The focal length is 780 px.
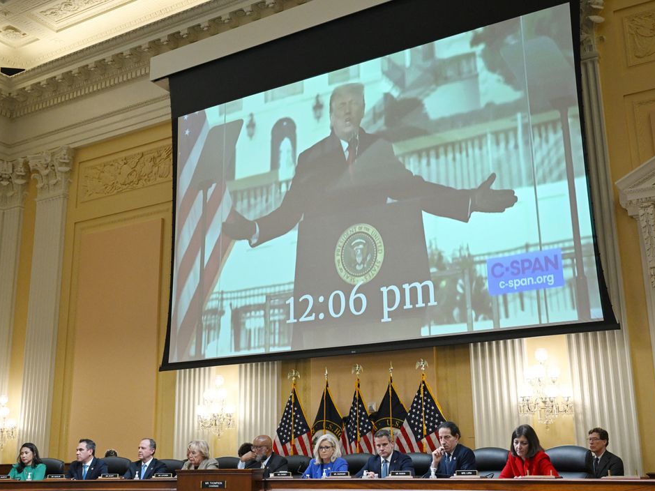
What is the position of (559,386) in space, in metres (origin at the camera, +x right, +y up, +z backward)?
(2.26, -1.36, -7.55)

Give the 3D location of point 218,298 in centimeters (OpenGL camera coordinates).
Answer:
(-128, -62, -922)

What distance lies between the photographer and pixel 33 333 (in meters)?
11.7

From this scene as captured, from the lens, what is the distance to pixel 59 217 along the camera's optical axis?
1207cm

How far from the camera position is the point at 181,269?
954cm

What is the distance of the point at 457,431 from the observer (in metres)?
6.43

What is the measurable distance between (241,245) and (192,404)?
223cm

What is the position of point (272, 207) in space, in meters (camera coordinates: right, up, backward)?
(-0.64, 0.44, -9.06)

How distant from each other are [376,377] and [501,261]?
82.1 inches

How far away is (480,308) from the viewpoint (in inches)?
292

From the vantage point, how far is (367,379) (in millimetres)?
8651

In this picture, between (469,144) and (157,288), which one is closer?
(469,144)

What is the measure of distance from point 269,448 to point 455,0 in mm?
5108

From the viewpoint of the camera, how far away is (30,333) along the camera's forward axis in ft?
38.4

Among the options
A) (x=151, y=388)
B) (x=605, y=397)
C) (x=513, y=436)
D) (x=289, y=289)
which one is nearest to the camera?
(x=513, y=436)

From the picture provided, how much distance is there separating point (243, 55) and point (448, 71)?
2921 mm

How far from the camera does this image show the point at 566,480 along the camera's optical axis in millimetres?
4625

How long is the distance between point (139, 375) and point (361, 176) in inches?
170

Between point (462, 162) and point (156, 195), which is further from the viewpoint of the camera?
point (156, 195)

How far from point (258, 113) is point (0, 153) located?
5.59 metres

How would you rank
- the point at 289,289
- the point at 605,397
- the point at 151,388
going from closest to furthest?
1. the point at 605,397
2. the point at 289,289
3. the point at 151,388

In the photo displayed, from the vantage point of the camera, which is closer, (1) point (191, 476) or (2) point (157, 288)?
(1) point (191, 476)

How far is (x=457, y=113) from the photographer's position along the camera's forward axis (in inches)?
319
